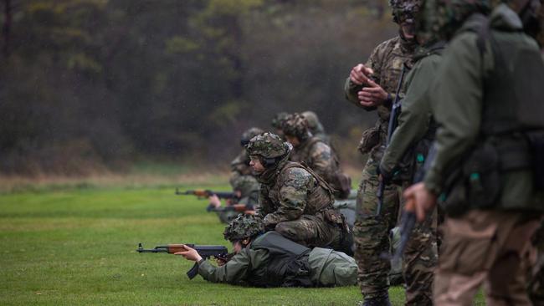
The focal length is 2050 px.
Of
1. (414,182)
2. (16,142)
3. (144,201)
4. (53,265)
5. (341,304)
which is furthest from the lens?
(16,142)

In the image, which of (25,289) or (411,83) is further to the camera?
(25,289)

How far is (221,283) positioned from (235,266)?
67 cm

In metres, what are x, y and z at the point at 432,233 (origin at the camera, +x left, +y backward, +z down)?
(-1.03, -13.19, 0.52)

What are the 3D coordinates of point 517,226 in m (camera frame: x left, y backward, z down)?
(-1.18, -9.87, 0.35)

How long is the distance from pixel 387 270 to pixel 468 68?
5.37 m

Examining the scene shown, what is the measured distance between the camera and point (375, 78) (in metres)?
15.0

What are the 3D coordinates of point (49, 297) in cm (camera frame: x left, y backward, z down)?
(191, -1767, 124)

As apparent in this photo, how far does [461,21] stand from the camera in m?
10.2

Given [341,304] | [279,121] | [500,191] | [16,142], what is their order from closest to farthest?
1. [500,191]
2. [341,304]
3. [279,121]
4. [16,142]

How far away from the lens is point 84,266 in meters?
22.6

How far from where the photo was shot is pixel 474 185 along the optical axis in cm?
966

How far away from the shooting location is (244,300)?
666 inches

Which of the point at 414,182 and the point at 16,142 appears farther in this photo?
the point at 16,142

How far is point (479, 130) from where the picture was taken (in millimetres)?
9797

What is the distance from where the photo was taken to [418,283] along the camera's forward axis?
13.1 meters

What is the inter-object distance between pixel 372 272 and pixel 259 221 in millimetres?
4552

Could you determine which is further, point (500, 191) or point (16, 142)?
point (16, 142)

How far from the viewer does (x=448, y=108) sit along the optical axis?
31.7 feet

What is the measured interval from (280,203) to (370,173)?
499 cm

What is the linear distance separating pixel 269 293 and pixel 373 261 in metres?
3.33

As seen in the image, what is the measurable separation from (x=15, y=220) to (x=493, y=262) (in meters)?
28.1

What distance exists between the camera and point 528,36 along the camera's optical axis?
33.9 feet
